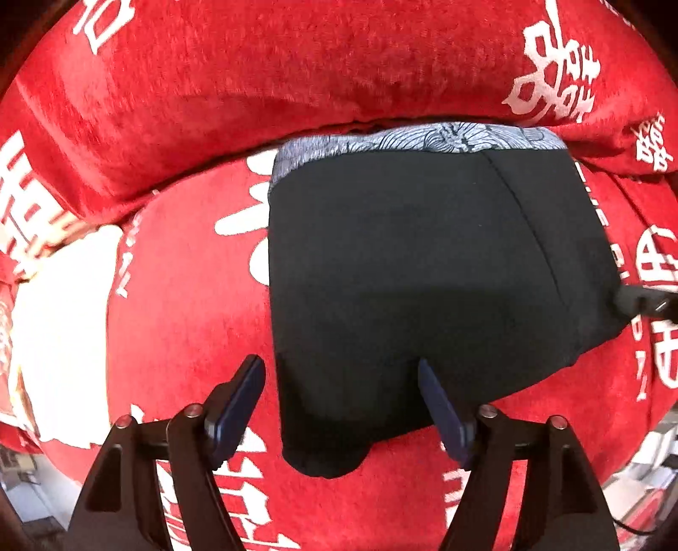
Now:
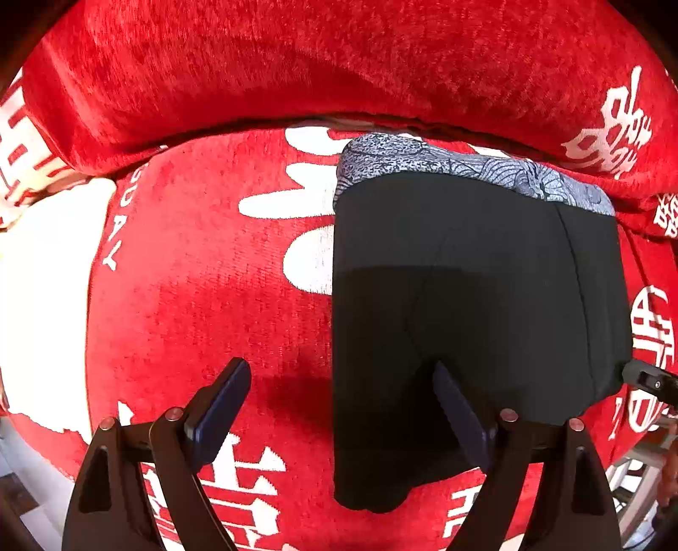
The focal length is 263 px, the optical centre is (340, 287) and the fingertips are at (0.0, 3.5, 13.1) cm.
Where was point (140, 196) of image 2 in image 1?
[140, 235]
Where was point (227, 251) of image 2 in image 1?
[208, 267]
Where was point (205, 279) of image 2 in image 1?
[193, 293]
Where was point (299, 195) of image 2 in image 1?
[259, 209]
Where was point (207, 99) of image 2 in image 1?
[177, 147]
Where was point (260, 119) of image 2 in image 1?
[225, 154]
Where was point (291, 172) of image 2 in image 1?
[252, 192]
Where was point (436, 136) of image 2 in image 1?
[377, 131]
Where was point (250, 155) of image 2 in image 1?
[221, 185]
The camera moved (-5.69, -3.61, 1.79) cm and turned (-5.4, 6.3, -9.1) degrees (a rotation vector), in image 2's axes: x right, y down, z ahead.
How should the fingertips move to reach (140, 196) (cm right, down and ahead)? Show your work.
Match in image 1: (140, 235)
Lens distortion: too large to triangulate
Depth: about 21.0 cm
Right of the camera: about -21.8 cm
Down from the camera: about -10.0 cm
Offset = (right, down, depth) - fingertips = (-21.8, -10.0, 21.0) - (0.0, 3.5, 13.1) = (-21.8, -13.5, 7.9) cm
Would closing now pinch that exact spot? no
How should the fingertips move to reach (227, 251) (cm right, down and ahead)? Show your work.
Match in image 1: (208, 267)
Lens distortion: too large to triangulate
Depth: about 20.0 cm
Right of the camera: about -9.3 cm
Down from the camera: about -2.9 cm
Offset = (right, down, depth) - fingertips = (-9.3, -2.9, 20.0) - (0.0, 3.5, 13.1) = (-9.3, -6.4, 6.9) cm
Would closing now pinch that exact spot? no
